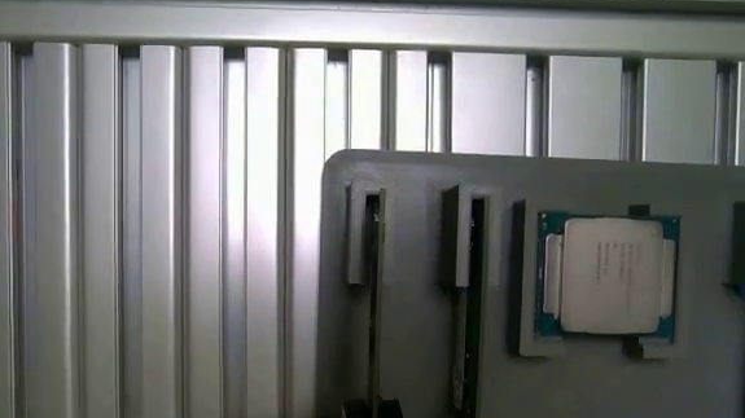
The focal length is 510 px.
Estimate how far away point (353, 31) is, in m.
0.199
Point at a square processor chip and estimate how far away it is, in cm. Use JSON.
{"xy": [605, 268], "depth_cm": 18.4}
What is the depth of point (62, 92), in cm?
19.5
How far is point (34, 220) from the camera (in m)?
0.197
